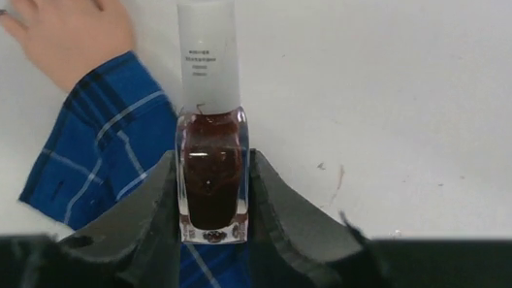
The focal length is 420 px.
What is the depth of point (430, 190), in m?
0.300
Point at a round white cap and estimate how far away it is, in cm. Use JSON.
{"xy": [206, 15], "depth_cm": 10.9}
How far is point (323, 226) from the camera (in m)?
0.081
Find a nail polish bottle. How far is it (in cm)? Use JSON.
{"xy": [211, 123], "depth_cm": 11.7}
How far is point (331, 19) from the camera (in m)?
0.344
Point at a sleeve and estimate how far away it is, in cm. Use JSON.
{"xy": [109, 143], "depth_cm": 28.9}
